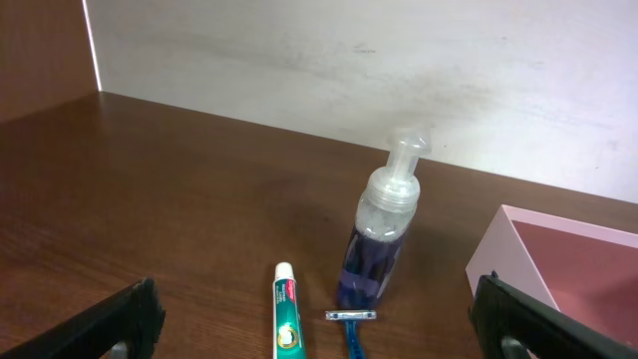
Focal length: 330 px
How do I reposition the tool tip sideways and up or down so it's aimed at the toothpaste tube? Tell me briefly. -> Adjust 2.8 centimeters left and 14.6 centimeters down.
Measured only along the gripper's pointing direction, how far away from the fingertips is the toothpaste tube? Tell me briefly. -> About 10.1 centimeters, forward only.
